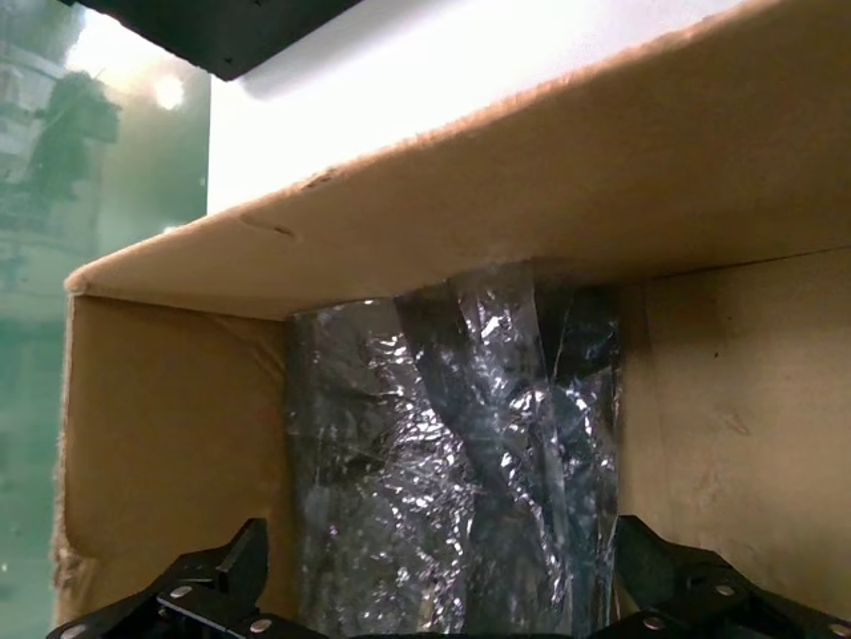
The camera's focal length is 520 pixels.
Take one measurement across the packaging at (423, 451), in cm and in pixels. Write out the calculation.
True size ≈ 16.1 cm
Edge pixels: (288, 453), (616, 449)
Size in the image = √((616 - 288)² + (453 - 449)²) = 328 px
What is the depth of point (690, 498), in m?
0.213
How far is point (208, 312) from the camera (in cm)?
24.6
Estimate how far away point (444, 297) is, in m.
0.223
